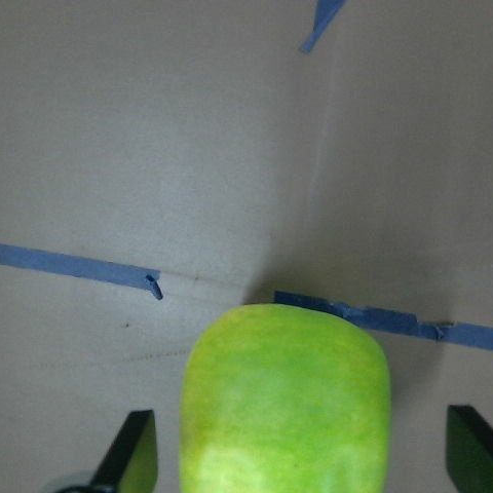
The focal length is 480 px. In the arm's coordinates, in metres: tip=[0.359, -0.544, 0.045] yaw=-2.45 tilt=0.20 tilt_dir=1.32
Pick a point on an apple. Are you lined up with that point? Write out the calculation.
Apple: at (287, 394)
Where the gripper would land: (298, 418)
Error right in the picture ≈ -0.002 m
Error up in the picture ≈ 0.018 m
Picture right, in the arm's axes = (cos(yaw), sin(yaw)) = (cos(-2.45), sin(-2.45)) = (-0.770, -0.638)
Picture up, in the arm's axes = (-sin(yaw), cos(yaw)) = (0.638, -0.770)
Move = error right × picture right + error up × picture up = -0.002 × (-0.770, -0.638) + 0.018 × (0.638, -0.770) = (0.013, -0.013) m
Goal = tip + move = (0.359, -0.544) + (0.013, -0.013) = (0.372, -0.557) m
Length of the move = √(0.013² + (-0.013)²) = 0.018 m
Lined up (within 0.02 m)? 0.018 < 0.02, so yes
